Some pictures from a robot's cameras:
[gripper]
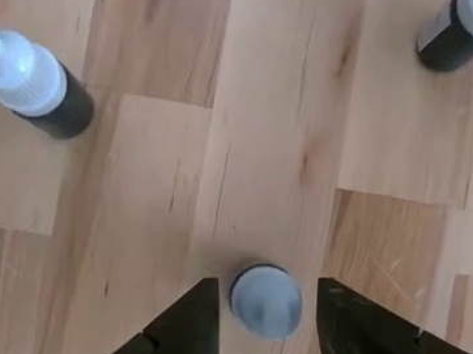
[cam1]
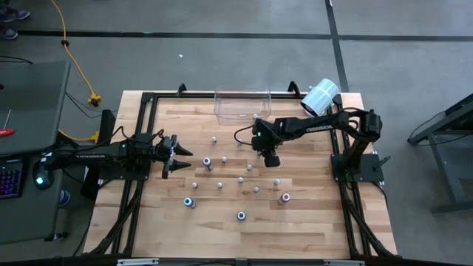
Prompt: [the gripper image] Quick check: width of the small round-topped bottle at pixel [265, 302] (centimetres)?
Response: 2.0

